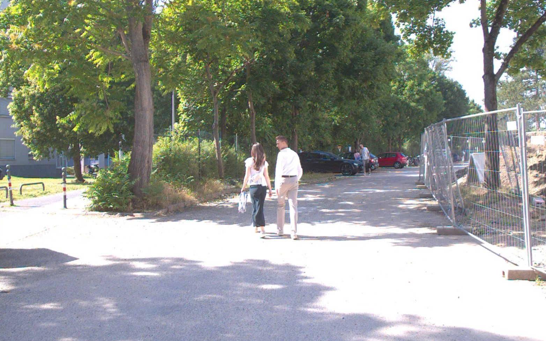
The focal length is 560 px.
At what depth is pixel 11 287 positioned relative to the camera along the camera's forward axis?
6.50 m

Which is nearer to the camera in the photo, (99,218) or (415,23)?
(99,218)

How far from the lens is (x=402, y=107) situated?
61461mm

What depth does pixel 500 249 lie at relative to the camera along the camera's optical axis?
8.47 metres

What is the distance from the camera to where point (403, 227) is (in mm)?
11196

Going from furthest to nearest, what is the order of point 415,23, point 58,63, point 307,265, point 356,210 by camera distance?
point 415,23 → point 58,63 → point 356,210 → point 307,265

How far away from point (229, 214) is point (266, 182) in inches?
139

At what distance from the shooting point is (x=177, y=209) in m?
14.3

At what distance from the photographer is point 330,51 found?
25.4 metres

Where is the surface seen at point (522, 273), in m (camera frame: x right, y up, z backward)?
(2.95, -1.15, -6.72)

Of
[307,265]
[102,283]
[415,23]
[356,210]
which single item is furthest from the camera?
[415,23]

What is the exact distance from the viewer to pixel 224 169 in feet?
74.9

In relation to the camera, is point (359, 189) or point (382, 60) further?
point (382, 60)

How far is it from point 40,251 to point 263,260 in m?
3.66

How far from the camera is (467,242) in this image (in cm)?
945

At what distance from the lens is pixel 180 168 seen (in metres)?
17.7

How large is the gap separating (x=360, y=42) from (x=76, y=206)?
55.2 feet

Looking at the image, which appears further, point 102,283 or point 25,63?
point 25,63

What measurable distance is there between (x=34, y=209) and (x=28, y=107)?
1735 centimetres

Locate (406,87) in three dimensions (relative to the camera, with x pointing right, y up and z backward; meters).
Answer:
(14.79, 8.77, -62.11)

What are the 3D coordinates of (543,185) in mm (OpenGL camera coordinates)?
(7992, -415, -16760)

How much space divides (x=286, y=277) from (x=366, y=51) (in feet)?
74.8

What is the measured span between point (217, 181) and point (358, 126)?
30.8 metres
